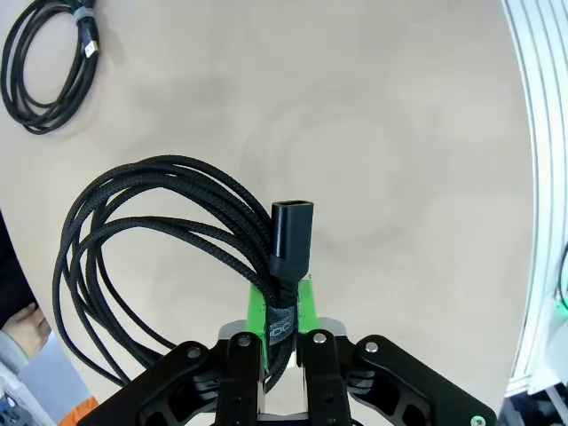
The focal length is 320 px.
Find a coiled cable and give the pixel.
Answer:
(232, 211)

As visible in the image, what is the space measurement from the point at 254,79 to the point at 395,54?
0.356ft

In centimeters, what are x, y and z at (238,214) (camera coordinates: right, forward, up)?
(-1.8, 13.3, 0.2)

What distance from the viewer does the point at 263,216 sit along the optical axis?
0.456 ft

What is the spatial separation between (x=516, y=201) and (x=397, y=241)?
0.117m

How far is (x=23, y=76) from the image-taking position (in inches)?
9.89

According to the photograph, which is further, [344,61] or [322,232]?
[322,232]

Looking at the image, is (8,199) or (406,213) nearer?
(406,213)

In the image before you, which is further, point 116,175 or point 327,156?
point 327,156

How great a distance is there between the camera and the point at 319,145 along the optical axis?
0.780ft

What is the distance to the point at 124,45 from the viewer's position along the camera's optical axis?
0.230 m

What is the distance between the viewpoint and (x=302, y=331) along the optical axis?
114 mm

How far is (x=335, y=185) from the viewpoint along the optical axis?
9.66 inches

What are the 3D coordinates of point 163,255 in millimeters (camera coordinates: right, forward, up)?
(-112, 288, -34)

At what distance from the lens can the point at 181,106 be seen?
24.2cm

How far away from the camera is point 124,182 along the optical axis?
13.2 cm

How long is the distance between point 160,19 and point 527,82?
1.432 ft

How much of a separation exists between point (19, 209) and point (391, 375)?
0.426m
